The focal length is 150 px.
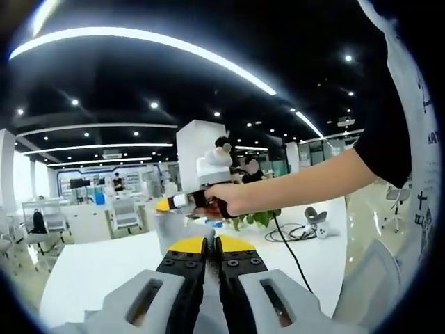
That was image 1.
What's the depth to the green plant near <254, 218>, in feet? 2.6
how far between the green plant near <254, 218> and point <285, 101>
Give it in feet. 12.7
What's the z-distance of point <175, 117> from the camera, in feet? 12.4
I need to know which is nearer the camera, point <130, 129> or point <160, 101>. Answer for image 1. point <160, 101>
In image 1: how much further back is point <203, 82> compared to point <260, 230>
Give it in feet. 5.9
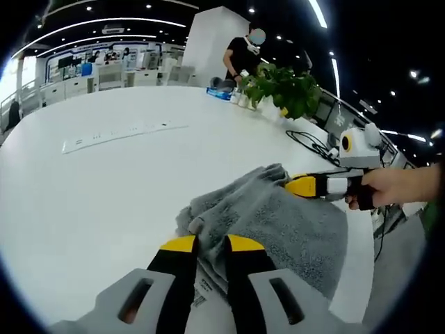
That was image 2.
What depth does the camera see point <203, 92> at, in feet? 2.6
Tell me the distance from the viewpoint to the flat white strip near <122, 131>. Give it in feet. 0.9
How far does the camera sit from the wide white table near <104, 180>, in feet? 0.5
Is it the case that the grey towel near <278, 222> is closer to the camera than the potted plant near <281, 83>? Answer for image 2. yep
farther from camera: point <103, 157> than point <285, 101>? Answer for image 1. yep
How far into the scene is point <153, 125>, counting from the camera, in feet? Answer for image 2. 1.0
